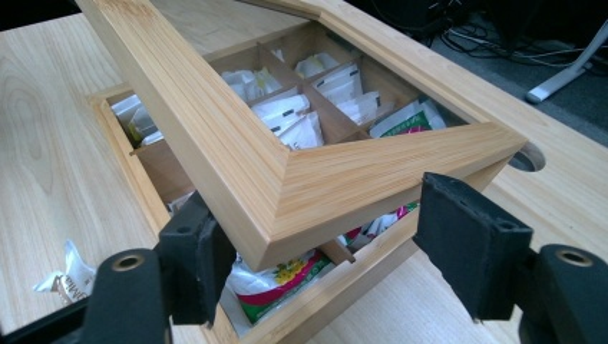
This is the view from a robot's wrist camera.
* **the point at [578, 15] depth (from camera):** 157 centimeters.
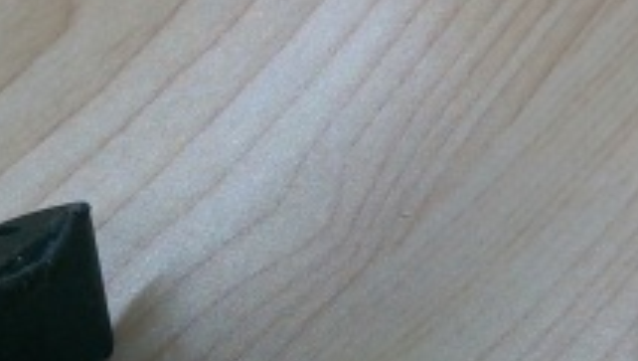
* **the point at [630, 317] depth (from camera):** 9 centimeters.
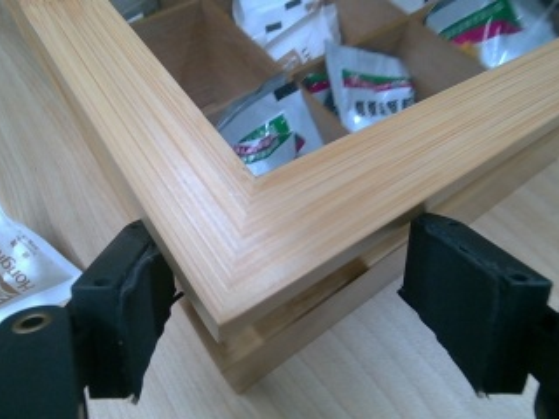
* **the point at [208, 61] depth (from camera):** 21 centimeters.
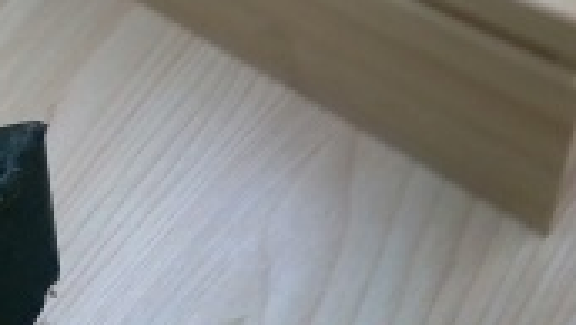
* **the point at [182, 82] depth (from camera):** 25 centimeters.
